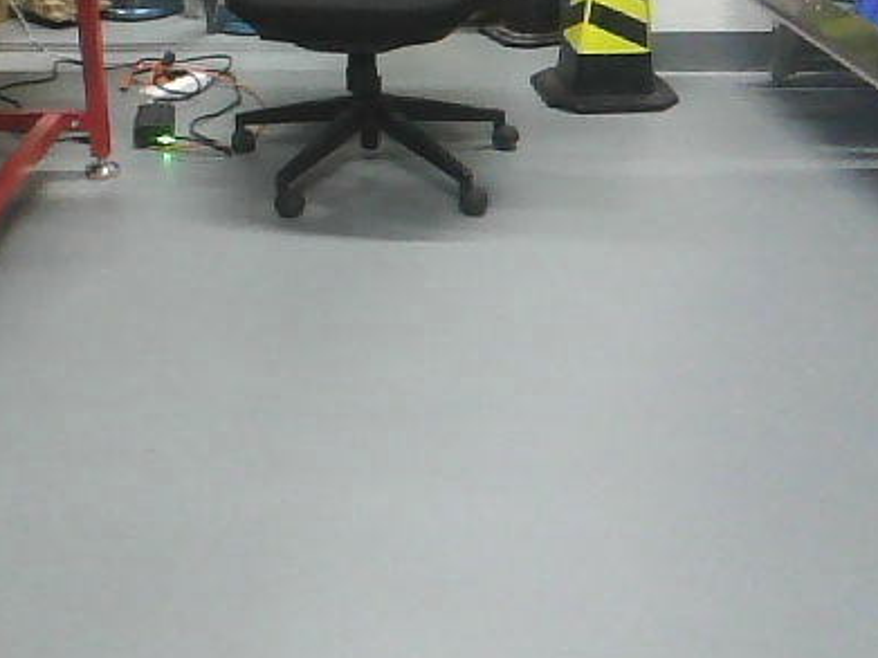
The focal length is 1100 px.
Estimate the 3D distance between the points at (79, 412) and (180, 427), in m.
0.17
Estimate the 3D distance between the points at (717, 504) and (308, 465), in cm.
54.1
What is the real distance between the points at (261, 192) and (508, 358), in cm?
83.0
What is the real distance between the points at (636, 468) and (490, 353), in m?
0.33
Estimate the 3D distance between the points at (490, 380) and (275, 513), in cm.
45.2
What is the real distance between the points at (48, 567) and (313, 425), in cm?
43.9
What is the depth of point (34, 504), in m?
1.47
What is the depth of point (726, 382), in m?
1.68
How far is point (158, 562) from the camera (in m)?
1.38
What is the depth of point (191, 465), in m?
1.54
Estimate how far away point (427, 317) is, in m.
1.89
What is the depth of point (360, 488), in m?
1.49
